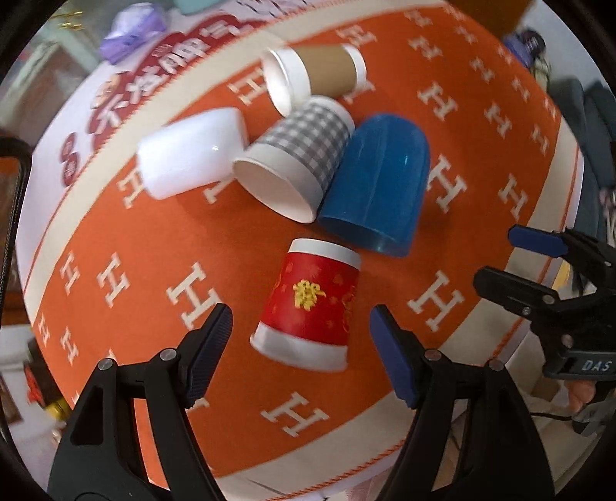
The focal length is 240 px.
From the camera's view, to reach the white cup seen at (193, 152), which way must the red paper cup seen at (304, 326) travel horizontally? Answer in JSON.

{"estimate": "left"}

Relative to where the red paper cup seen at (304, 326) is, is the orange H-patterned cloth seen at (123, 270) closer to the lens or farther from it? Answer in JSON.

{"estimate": "farther"}

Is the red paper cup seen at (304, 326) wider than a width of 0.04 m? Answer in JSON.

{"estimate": true}

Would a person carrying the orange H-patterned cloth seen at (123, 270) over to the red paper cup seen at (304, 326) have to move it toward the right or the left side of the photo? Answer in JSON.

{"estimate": "right"}

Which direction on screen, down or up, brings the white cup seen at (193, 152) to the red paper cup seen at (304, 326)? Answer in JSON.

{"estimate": "down"}

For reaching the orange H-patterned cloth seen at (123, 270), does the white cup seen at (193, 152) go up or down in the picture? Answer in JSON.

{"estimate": "down"}

